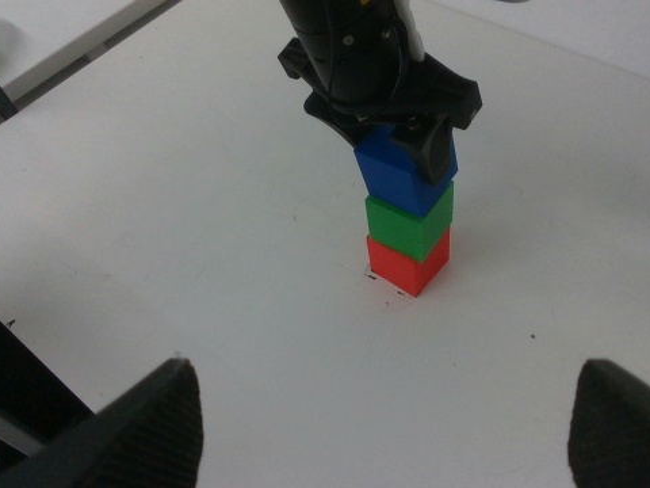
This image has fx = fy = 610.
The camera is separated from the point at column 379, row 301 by 52 cm.
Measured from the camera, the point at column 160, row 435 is 10 cm away.
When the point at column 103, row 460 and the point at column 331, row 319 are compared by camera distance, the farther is the point at column 331, row 319.
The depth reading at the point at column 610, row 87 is 63 cm.
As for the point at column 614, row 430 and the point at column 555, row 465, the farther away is the point at column 555, row 465.
